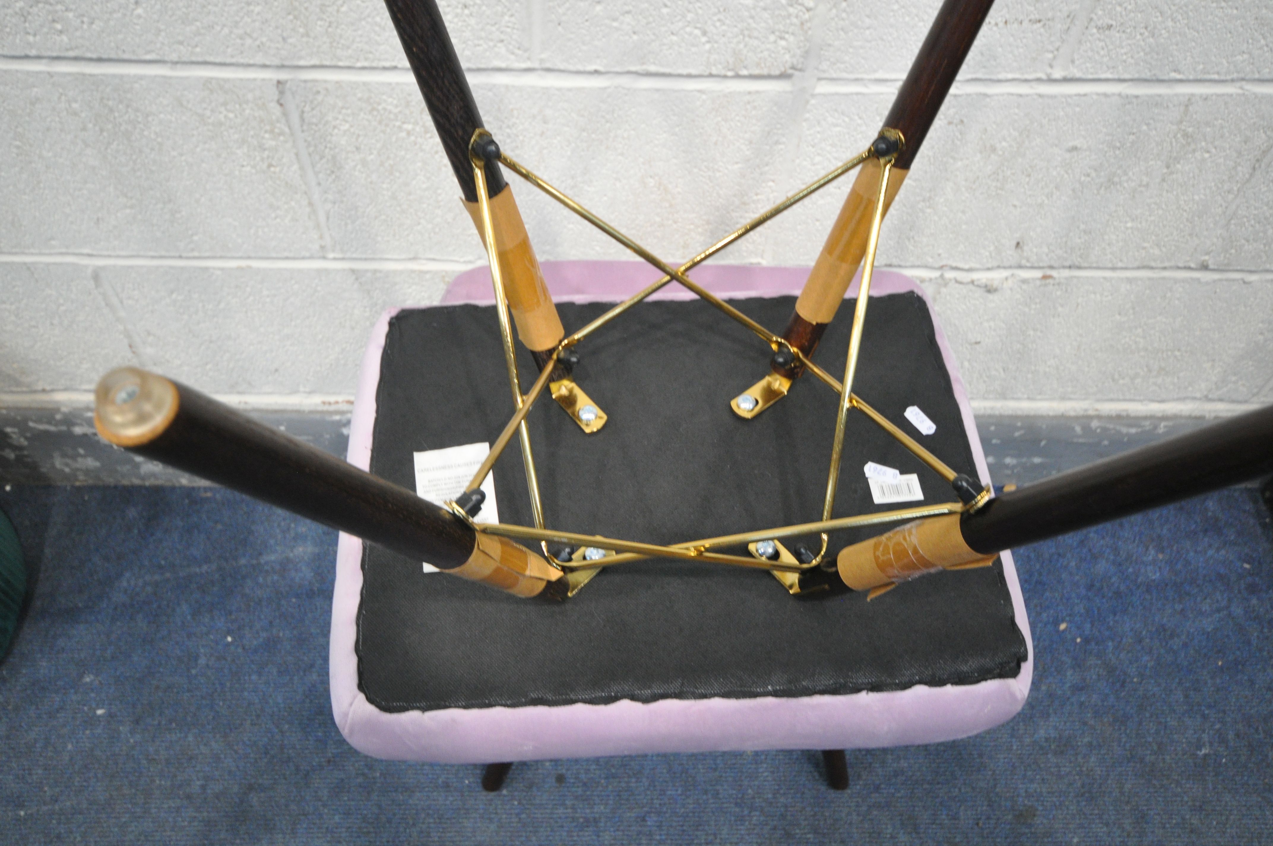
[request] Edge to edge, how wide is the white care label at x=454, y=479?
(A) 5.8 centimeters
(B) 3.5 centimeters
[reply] (A) 5.8 centimeters
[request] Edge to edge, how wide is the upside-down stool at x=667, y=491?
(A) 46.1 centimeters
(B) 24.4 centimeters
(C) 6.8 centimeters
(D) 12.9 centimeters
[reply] (A) 46.1 centimeters
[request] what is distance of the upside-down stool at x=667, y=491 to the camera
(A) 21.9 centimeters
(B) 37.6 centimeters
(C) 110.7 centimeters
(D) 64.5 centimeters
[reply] (D) 64.5 centimeters
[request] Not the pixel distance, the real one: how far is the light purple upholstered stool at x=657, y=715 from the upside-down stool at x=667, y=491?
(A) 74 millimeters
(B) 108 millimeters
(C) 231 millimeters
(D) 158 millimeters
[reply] (D) 158 millimeters
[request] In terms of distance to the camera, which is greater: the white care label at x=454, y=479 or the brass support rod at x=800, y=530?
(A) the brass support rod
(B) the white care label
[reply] (B) the white care label
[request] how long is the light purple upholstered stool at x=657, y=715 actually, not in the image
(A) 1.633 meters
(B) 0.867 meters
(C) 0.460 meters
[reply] (C) 0.460 meters
